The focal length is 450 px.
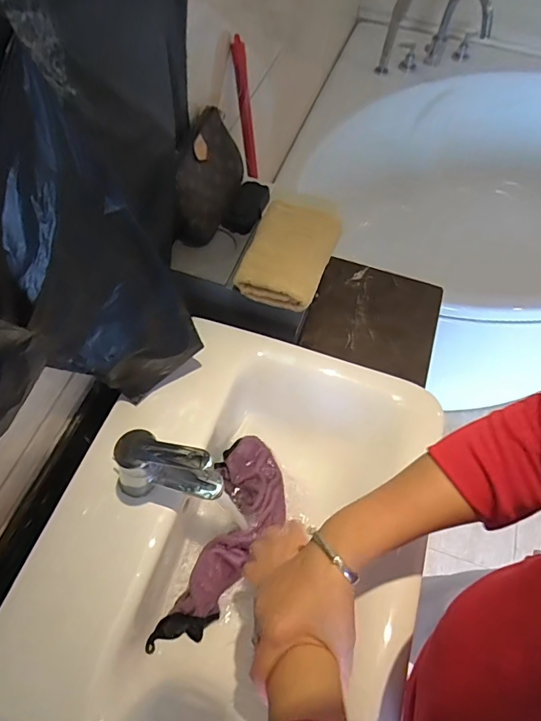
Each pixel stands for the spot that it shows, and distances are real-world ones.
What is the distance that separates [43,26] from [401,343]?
0.67 meters

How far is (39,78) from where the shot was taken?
1.144 feet

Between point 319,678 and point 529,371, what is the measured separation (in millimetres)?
1435

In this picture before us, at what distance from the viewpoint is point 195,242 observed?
739 millimetres

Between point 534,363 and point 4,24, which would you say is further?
point 534,363

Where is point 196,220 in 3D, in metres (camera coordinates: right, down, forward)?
(-0.114, -0.211, 0.719)

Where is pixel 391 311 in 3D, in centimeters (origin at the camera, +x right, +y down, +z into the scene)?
(23.3, -9.2, 89.4)

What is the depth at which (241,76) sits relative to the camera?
85.3 centimetres

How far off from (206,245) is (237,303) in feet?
0.37

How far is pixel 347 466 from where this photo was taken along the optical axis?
2.206 ft

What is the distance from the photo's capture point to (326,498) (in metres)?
0.66

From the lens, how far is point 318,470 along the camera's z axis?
0.68 m

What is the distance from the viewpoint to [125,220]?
44.4cm

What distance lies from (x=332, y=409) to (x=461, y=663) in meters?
0.42

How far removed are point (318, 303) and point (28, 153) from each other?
57.8 centimetres

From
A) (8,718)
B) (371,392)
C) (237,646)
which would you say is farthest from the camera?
(371,392)

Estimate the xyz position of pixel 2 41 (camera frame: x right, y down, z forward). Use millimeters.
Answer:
(-181, -213, 328)

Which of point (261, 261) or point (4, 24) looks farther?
point (261, 261)

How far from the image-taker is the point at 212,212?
2.477 ft

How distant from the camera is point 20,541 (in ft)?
1.77

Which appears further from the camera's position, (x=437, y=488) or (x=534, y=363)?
(x=534, y=363)

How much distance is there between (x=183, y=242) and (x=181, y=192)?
85 mm

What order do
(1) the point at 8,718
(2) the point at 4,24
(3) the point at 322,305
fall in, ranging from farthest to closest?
1. (3) the point at 322,305
2. (1) the point at 8,718
3. (2) the point at 4,24
